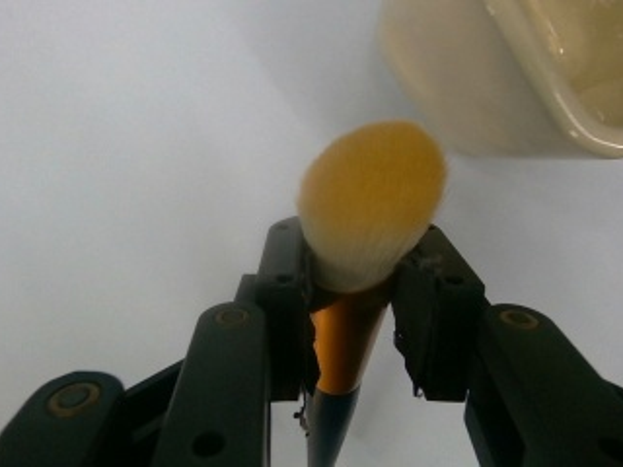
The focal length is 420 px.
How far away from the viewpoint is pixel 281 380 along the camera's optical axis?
0.259ft

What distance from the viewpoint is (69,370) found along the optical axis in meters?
0.23

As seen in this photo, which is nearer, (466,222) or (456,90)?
(456,90)

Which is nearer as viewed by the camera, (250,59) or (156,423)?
(156,423)

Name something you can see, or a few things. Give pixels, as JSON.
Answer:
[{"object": "makeup brush", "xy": [372, 191]}]

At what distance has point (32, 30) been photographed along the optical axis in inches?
7.69

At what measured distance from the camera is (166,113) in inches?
7.97

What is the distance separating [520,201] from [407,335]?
0.15 m

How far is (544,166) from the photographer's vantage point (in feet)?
0.68

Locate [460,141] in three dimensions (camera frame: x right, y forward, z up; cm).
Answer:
(5.8, 16.6, 3.6)

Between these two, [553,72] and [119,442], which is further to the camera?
[553,72]

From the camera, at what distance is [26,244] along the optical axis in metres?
0.21

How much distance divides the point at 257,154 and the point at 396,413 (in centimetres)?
15.6

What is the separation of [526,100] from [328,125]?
0.11 meters

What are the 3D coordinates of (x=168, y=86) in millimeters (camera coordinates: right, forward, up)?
(-68, 200, 70)

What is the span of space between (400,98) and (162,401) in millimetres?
175

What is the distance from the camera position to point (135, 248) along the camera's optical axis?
214 millimetres

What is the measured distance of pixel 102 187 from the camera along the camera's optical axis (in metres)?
0.21
